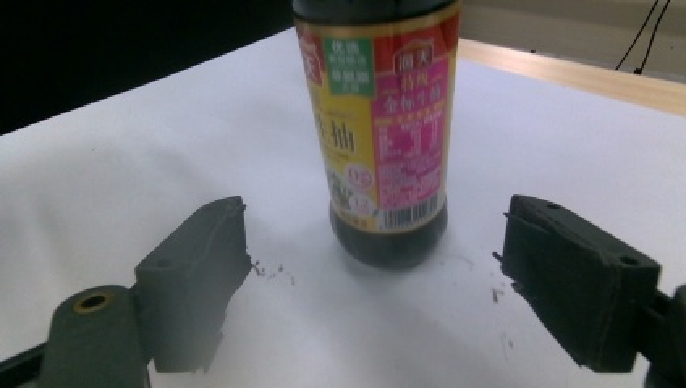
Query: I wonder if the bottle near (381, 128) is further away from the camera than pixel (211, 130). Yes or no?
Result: No
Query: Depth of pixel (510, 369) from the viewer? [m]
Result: ~0.15 m
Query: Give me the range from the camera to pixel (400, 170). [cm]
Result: ~14 cm
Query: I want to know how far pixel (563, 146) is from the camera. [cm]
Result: ~25 cm
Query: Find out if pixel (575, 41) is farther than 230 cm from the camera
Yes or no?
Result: No
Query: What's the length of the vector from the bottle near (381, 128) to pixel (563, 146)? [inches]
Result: ~8 in
